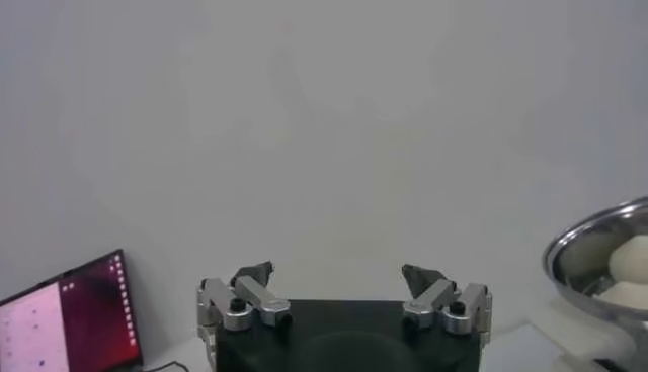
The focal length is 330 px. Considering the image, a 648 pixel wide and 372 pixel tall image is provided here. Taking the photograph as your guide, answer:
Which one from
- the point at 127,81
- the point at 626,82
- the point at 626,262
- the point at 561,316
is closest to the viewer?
the point at 561,316

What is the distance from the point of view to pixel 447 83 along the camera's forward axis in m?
0.621

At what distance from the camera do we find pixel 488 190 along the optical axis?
2.054 ft

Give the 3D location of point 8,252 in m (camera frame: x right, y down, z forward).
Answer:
(-0.767, 0.157, 0.798)

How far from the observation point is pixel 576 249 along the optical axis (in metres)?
0.415

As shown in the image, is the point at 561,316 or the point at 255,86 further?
the point at 255,86

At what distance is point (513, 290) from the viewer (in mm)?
629

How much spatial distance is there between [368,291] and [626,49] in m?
0.622

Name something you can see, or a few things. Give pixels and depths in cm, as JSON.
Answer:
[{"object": "laptop screen", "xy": [66, 324], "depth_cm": 73.1}]

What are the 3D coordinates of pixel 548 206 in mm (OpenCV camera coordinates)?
(411, 36, 610)

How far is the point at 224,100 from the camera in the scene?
27.41 inches

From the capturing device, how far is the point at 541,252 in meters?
0.617

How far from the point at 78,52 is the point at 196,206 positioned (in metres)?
0.440

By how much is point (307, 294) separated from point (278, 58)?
19.16 inches

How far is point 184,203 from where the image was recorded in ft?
2.374

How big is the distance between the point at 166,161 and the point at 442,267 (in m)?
0.620

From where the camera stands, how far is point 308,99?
2.194 feet

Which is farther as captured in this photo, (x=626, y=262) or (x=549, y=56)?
(x=549, y=56)
